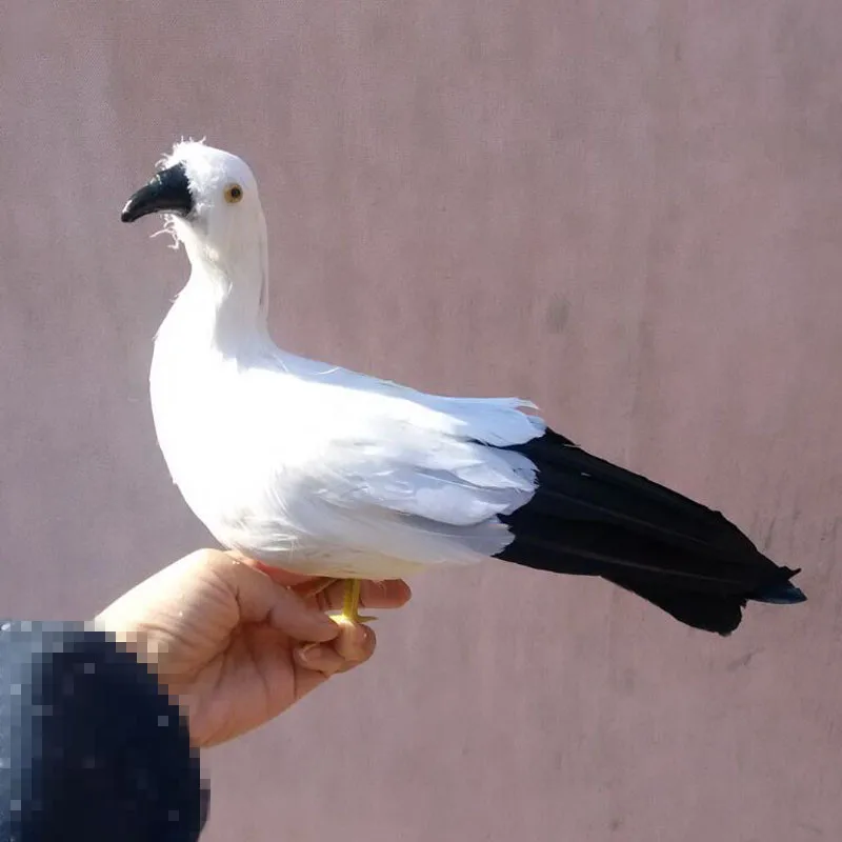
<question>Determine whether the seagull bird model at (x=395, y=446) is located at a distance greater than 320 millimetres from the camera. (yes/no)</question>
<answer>yes</answer>
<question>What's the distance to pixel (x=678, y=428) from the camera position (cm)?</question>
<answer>64.6 centimetres</answer>
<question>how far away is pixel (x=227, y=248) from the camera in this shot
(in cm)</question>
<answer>47.9 centimetres</answer>
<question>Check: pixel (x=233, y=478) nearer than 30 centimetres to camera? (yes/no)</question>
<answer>no</answer>
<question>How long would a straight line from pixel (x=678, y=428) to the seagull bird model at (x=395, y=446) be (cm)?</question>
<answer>23.9 centimetres</answer>
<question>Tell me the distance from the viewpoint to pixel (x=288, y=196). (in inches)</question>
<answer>25.5 inches</answer>
